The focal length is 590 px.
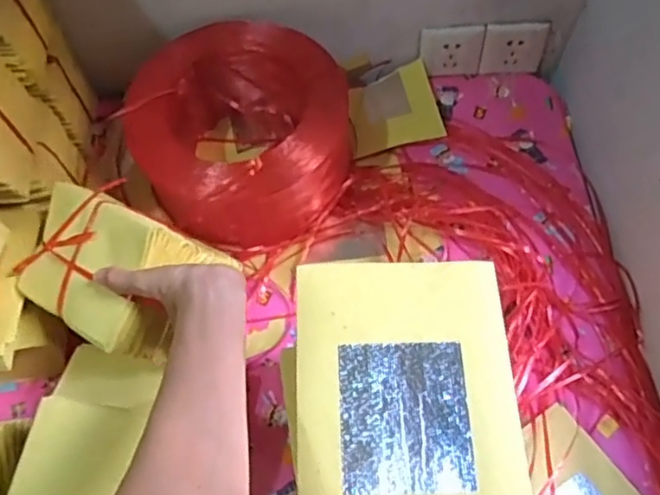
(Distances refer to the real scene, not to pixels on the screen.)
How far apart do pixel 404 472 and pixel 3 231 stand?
19.30 inches

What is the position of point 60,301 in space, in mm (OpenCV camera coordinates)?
(-255, 51, 566)

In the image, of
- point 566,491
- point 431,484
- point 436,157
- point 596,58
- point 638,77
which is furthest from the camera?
point 436,157

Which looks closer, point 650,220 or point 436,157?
point 650,220

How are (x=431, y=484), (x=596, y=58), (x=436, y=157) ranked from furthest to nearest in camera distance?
(x=436, y=157)
(x=596, y=58)
(x=431, y=484)

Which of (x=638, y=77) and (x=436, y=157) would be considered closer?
(x=638, y=77)

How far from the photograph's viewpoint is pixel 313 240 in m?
0.743

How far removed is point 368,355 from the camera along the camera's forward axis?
440mm

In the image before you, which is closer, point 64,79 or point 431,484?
point 431,484

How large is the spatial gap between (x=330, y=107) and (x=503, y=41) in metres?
0.283

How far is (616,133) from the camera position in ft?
2.276

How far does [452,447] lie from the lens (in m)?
0.407

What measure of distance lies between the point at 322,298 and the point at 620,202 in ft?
1.463

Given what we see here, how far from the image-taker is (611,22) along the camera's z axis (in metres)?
0.670

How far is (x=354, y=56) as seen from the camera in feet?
2.809

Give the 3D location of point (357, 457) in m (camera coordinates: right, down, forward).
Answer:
(0.020, 0.147, 0.409)

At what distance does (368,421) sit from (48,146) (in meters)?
0.509

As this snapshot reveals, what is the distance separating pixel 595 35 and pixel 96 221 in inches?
24.09

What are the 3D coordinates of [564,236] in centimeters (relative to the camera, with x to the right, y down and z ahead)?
(29.3, -1.4, 72.4)

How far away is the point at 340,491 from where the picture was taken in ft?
1.308

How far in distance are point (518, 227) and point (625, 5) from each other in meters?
0.273

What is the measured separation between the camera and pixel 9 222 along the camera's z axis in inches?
25.16

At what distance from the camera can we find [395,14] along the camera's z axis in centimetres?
81.1
